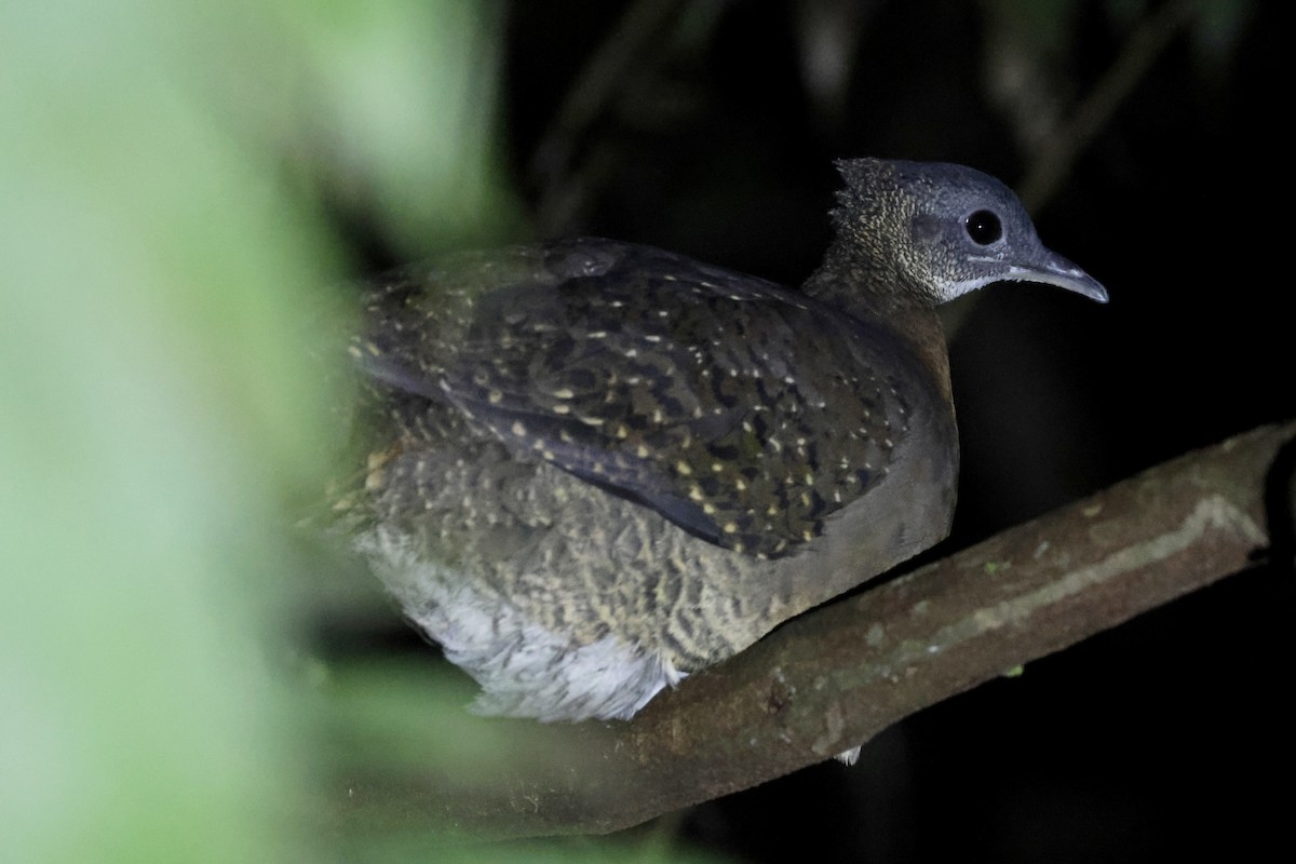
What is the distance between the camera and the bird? 80.6 cm
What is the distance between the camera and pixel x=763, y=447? 82.4 cm
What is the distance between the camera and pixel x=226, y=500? 42.8 cm
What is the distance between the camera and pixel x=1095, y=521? 71.6 cm
